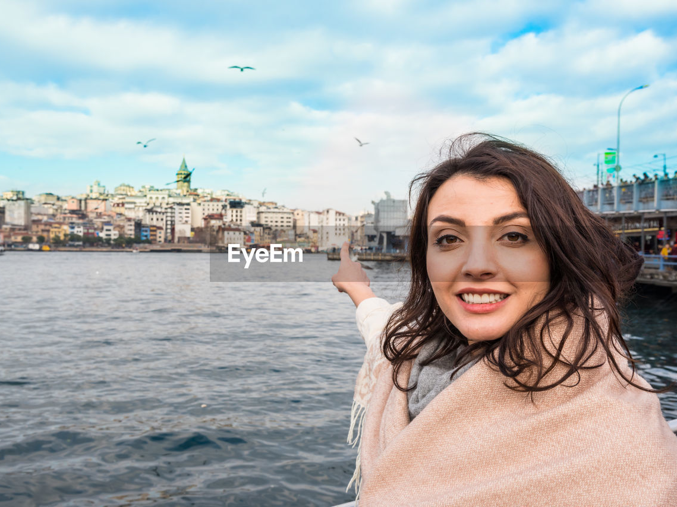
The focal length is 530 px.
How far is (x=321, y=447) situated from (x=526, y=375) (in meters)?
6.11

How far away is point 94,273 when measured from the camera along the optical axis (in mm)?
50337

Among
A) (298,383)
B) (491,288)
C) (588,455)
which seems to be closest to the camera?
(588,455)

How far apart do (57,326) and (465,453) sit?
18.5 m

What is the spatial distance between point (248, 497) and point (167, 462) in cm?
137

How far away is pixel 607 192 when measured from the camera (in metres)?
30.1

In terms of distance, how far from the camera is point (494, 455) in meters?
1.06

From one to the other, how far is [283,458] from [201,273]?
48741 millimetres

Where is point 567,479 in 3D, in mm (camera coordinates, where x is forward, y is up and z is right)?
(977, -412, 416)

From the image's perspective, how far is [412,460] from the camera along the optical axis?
1153 millimetres

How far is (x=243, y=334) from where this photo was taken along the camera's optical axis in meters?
15.6

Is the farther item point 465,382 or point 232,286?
point 232,286

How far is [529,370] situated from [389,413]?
1.30ft

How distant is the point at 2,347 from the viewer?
44.1ft

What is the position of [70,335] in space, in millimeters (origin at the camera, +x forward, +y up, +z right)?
(15272, -2390, -7836)

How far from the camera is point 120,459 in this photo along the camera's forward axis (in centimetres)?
632

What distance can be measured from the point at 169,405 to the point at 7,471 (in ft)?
8.76

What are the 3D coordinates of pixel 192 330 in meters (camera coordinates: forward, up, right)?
(16.33, -2.39, -4.53)

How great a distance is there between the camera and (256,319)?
19081 millimetres

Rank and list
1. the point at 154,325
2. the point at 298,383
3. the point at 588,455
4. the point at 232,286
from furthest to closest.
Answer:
the point at 232,286
the point at 154,325
the point at 298,383
the point at 588,455

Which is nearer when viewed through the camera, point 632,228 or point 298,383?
point 298,383

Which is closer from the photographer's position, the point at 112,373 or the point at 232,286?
the point at 112,373

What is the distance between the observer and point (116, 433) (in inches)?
281
